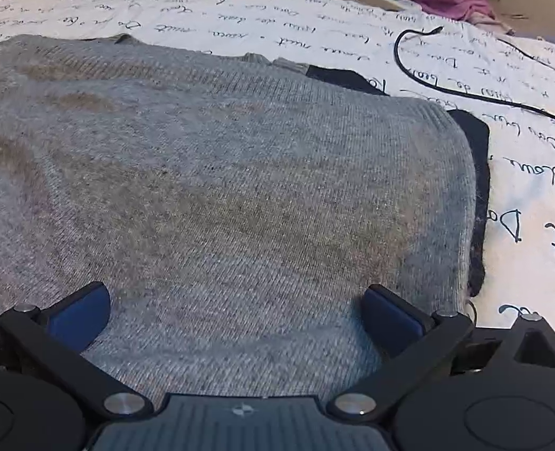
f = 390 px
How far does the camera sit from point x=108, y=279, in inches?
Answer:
5 inches.
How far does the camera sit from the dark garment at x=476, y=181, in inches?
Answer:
7 inches.
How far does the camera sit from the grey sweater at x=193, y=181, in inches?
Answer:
7 inches.
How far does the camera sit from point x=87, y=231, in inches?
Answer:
6 inches.
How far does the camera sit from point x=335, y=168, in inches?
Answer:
7 inches.
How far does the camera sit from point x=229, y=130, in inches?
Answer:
8 inches.
